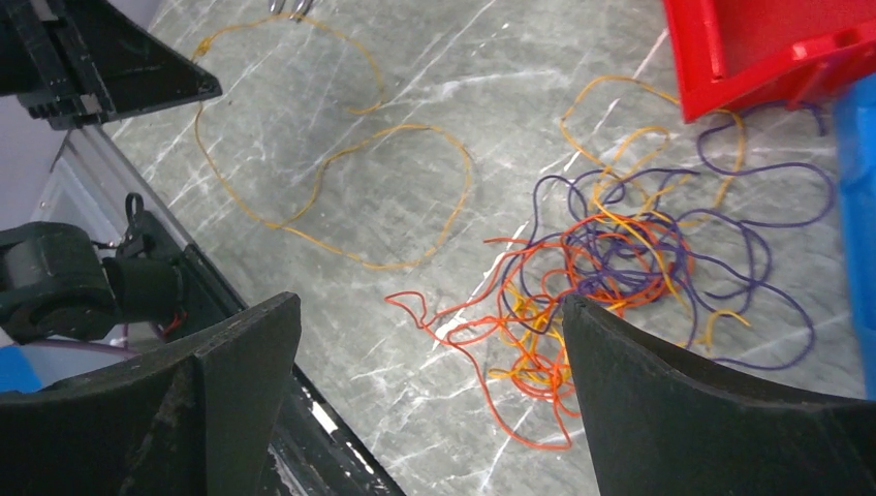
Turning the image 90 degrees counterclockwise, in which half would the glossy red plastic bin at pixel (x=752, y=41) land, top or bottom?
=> top
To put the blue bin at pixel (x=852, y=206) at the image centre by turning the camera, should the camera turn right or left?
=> right
